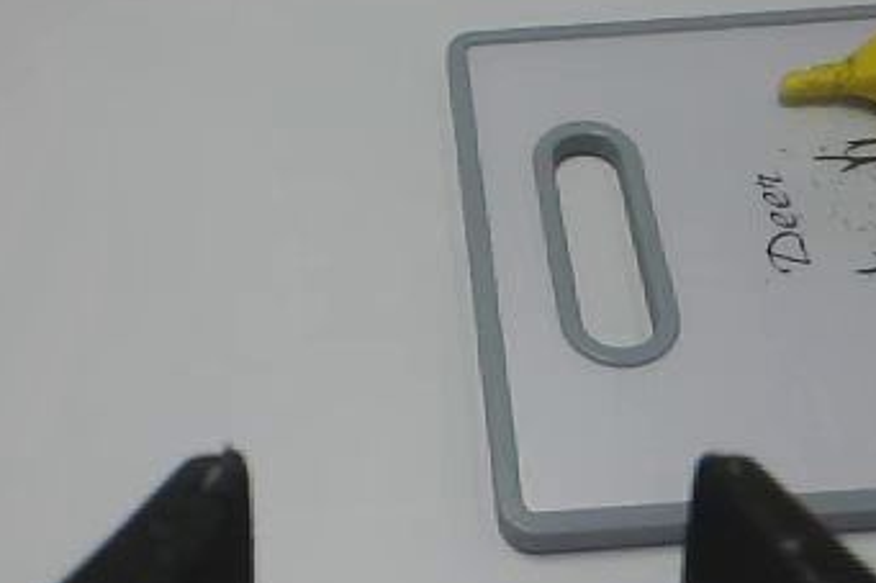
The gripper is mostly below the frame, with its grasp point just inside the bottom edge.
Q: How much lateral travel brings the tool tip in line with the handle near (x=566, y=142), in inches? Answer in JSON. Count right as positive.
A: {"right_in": 1.7}
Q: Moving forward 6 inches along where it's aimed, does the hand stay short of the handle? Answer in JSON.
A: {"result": true}
